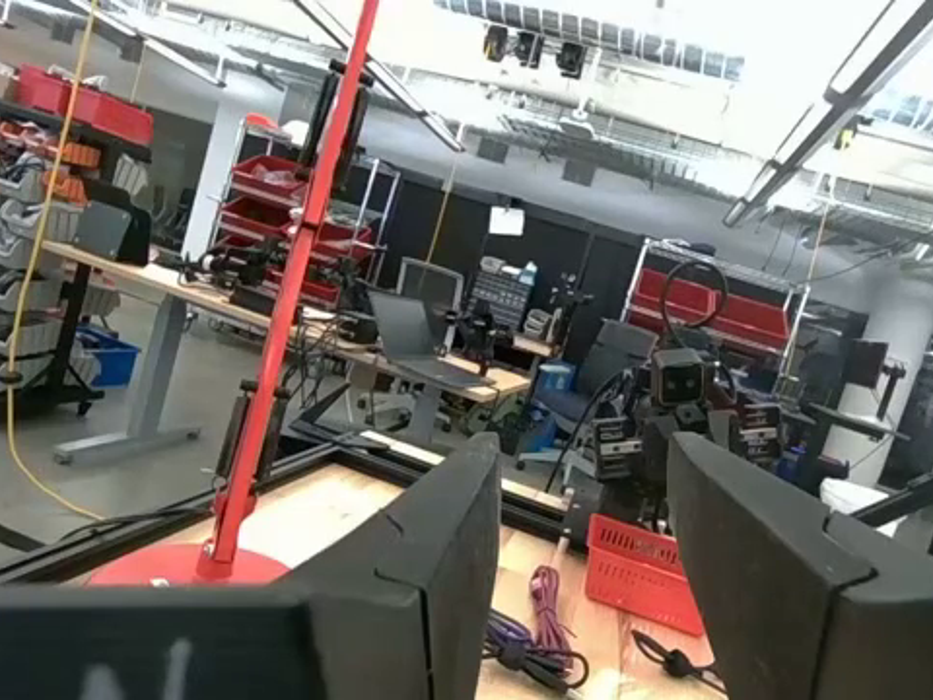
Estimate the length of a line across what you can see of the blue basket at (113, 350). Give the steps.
True size ≈ 28.1 cm
Opposite edges: (94, 387), (110, 335)
Size in pixels = sqrt((110 - 94)^2 + (387 - 335)^2) = 54 px
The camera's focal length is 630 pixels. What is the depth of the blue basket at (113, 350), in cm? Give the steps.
Depth = focal length * true size / size in pixels = 630 * 28.1 / 54 = 327.8 cm
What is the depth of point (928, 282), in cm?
479.1
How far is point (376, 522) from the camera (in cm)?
7.2
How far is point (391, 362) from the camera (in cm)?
204.3
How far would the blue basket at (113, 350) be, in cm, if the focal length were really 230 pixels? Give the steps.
Depth = focal length * true size / size in pixels = 230 * 28.1 / 54 = 119.7 cm
